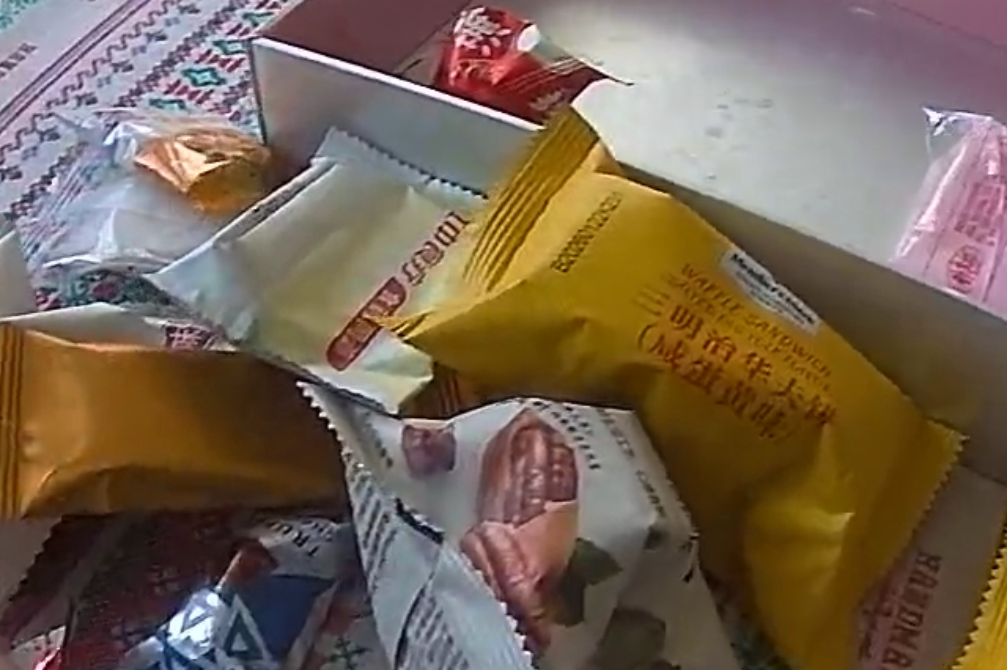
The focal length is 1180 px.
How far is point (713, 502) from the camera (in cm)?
21.6
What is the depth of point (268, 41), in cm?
27.9
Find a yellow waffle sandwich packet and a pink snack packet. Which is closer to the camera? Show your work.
Yellow waffle sandwich packet: pixel (593, 285), depth ≈ 20.7 cm
Pink snack packet: pixel (987, 200), depth ≈ 25.8 cm
Compare the depths: 20.7 < 25.8
Closer to the camera: yellow waffle sandwich packet
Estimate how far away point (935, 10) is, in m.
0.35
